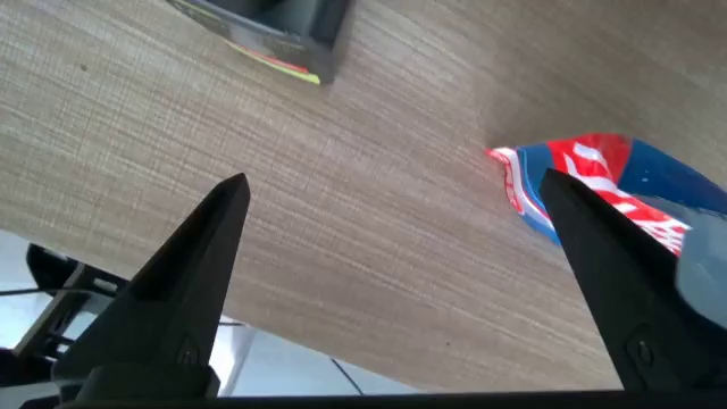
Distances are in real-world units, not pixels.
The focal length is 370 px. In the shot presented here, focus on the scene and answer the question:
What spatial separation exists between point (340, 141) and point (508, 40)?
4.70 inches

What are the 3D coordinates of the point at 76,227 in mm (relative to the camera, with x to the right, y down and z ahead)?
(-166, 14, 214)

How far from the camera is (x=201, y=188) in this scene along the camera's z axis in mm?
218

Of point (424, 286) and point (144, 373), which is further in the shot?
point (424, 286)

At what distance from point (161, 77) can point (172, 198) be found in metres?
0.068

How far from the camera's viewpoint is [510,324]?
0.262 metres

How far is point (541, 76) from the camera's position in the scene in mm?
231

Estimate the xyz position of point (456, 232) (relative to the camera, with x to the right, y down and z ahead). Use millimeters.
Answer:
(61, 19, 242)

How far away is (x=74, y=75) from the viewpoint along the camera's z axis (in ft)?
0.657

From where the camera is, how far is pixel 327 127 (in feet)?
0.725

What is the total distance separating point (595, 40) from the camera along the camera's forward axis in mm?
231

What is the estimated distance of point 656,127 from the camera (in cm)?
24.5

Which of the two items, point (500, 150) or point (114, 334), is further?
point (500, 150)

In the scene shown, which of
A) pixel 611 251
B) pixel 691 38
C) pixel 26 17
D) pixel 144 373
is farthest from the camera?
pixel 691 38

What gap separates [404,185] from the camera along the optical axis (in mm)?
233

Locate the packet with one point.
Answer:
[613,188]

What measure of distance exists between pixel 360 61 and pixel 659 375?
0.195m

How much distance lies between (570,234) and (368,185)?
14.0cm
